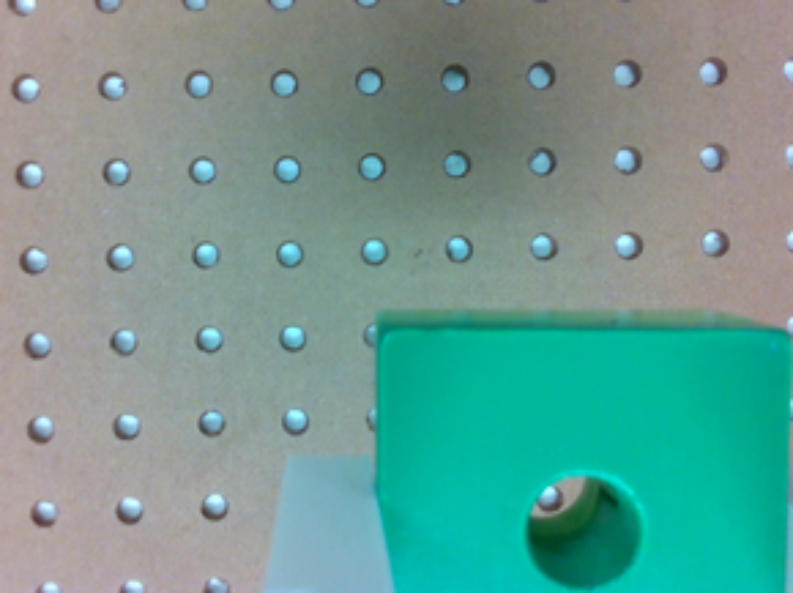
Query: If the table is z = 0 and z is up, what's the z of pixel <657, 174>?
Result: approximately 0.000 metres
